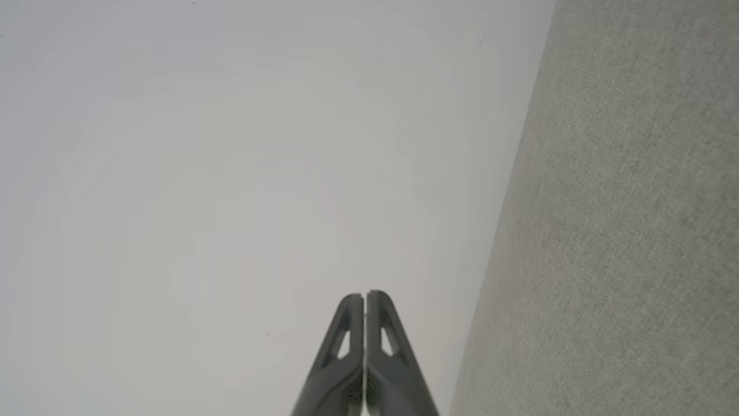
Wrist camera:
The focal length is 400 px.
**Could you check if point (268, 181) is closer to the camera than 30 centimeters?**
No.

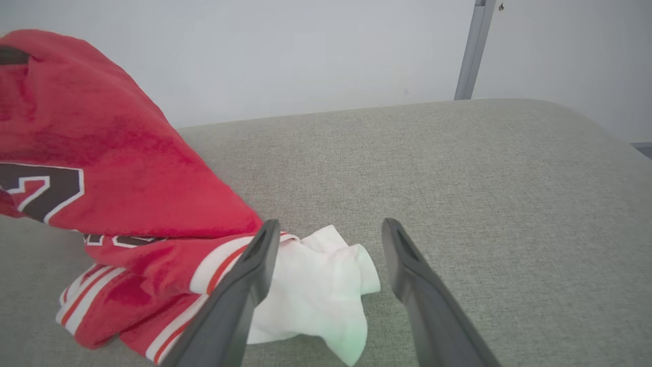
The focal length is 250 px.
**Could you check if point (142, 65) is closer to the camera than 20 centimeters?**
No.

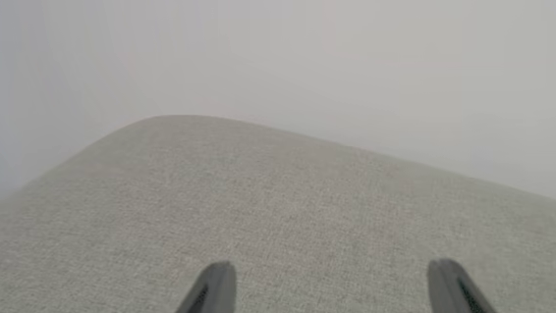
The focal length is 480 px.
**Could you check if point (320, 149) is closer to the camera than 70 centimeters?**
Yes.

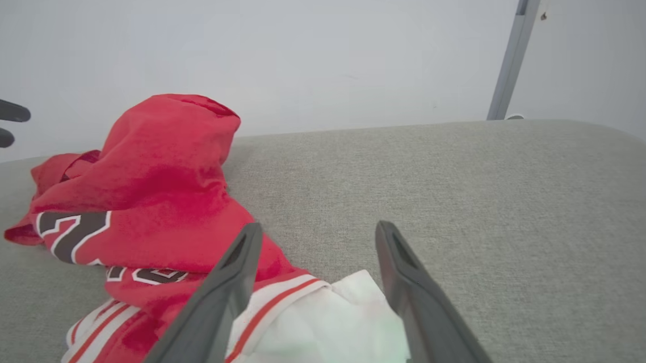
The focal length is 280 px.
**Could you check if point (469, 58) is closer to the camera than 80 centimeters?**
Yes.

